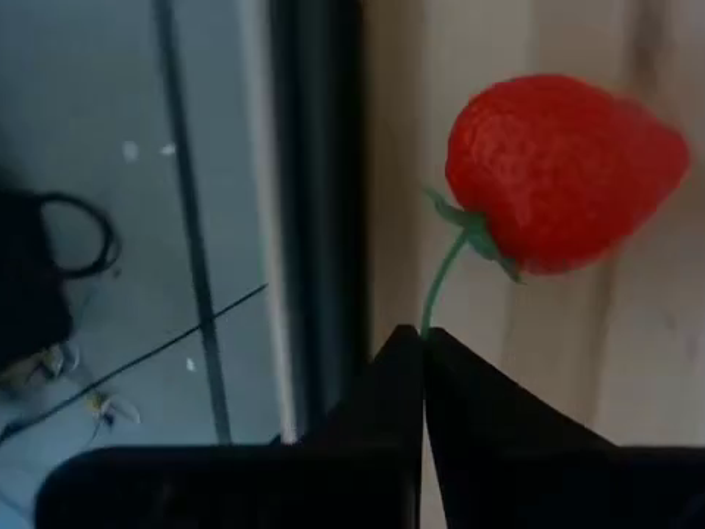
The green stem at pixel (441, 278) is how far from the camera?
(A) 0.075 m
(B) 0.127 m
(B) 0.127 m
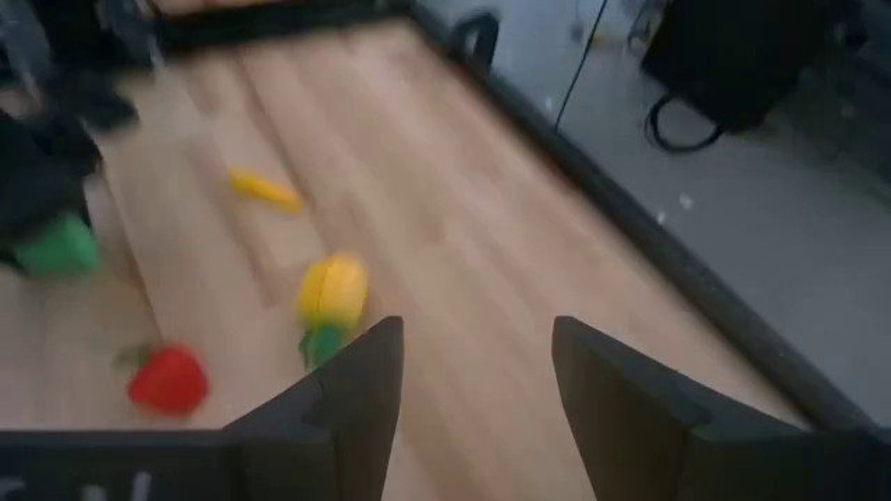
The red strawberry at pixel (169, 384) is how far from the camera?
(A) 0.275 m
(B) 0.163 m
(A) 0.275 m
